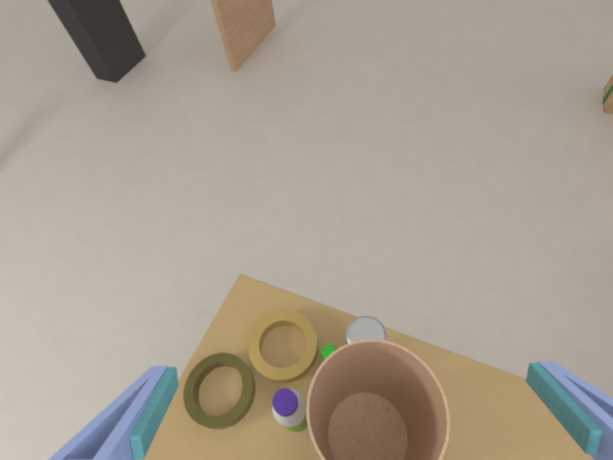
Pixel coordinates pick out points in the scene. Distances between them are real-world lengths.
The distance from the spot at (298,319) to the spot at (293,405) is 18.0 centimetres.
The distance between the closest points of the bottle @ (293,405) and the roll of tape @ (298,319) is 2.8 centimetres.
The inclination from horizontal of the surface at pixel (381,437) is 0°.
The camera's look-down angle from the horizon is 55°.
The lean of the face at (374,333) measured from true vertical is 90°.
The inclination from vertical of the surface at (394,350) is 1°.
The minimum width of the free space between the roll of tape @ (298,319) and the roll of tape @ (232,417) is 0.8 centimetres.
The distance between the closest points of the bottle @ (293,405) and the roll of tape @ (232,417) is 5.0 centimetres.
